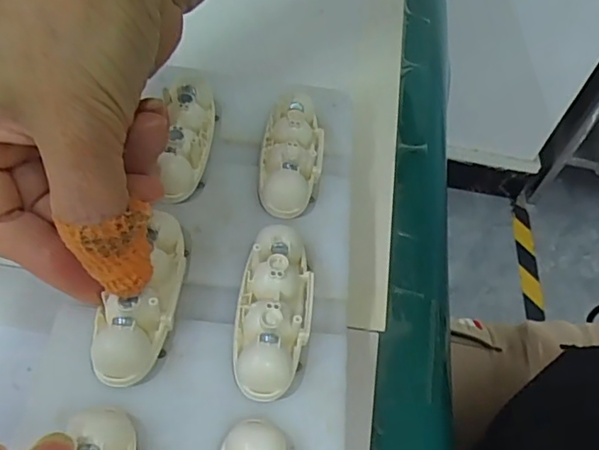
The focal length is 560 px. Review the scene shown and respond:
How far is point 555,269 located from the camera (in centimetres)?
130.3

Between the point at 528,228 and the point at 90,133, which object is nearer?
the point at 90,133

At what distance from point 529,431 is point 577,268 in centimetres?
112.1

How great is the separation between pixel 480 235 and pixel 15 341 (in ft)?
4.135

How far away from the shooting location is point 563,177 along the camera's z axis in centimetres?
132.6

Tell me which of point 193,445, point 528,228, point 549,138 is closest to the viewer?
point 193,445

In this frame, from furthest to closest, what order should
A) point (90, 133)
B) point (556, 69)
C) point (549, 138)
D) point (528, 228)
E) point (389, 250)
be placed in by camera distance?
point (528, 228), point (549, 138), point (556, 69), point (389, 250), point (90, 133)

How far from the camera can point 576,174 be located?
134.1 cm

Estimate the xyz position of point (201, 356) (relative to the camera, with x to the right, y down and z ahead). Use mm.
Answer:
(-33, 44, 190)

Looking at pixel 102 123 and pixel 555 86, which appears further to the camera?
pixel 555 86

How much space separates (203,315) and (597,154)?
4.162 feet

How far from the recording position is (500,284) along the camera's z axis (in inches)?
49.99

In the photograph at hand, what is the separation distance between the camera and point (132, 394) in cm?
17.9

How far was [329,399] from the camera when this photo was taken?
7.23 inches

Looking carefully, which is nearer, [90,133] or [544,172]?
[90,133]

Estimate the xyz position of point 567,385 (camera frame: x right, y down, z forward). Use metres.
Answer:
(0.157, 0.094, 0.321)

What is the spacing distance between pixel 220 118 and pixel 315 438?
0.147 m

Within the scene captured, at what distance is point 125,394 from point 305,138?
0.407 ft

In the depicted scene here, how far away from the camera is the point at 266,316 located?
185mm

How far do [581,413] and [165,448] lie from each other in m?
0.250

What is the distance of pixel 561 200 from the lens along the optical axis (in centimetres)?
135.6

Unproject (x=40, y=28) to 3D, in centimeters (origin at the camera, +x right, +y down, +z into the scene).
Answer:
(-6.6, -5.0, 14.6)

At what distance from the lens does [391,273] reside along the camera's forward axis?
239 millimetres
